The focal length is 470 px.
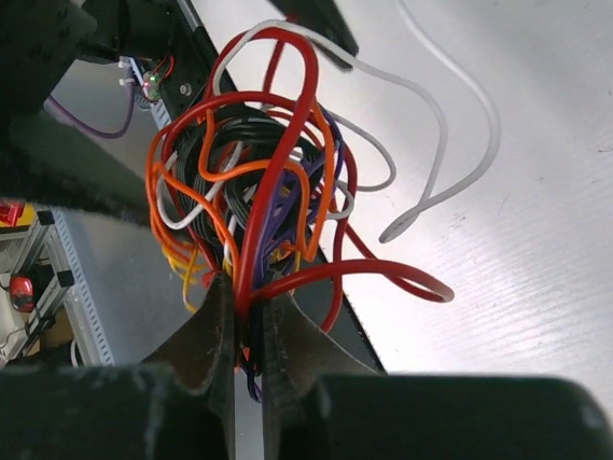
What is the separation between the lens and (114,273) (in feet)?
2.198

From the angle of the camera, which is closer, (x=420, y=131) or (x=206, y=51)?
(x=420, y=131)

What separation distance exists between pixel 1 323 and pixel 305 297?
804mm

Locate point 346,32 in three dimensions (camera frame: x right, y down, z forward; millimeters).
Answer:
(13, -64, 152)

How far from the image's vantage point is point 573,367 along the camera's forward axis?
29.9cm

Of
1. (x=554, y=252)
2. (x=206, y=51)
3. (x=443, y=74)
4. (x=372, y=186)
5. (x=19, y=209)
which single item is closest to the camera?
(x=554, y=252)

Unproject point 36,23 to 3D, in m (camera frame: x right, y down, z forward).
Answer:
(-0.083, -0.064, 0.133)

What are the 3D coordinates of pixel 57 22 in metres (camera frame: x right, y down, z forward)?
(-0.081, -0.068, 0.141)

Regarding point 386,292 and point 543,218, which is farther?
point 386,292

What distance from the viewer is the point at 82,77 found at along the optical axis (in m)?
0.662

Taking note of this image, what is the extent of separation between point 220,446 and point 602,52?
30.4 cm

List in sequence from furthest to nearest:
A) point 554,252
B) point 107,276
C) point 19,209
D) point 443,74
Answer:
point 19,209, point 107,276, point 443,74, point 554,252

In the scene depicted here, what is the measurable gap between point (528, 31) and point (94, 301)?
691 mm

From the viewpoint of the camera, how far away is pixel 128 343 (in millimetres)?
667

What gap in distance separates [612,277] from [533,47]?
14.1 centimetres

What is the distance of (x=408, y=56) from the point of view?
0.342 metres

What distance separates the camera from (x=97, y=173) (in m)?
0.145

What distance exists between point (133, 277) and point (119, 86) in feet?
0.861

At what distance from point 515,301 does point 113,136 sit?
537 mm

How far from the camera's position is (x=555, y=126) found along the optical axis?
0.950 feet

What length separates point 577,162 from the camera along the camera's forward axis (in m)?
0.285

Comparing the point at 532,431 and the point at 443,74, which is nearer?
the point at 532,431

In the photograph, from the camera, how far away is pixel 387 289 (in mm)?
374
